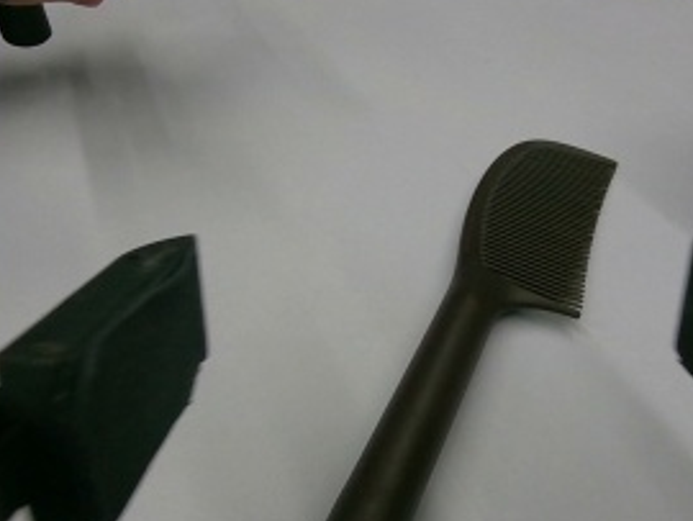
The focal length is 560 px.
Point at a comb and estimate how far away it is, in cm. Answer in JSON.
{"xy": [537, 201], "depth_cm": 23.9}
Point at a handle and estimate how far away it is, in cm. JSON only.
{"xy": [386, 486], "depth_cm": 13.8}
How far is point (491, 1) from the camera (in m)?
0.408
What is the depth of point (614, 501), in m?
0.154
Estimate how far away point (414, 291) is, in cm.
20.9
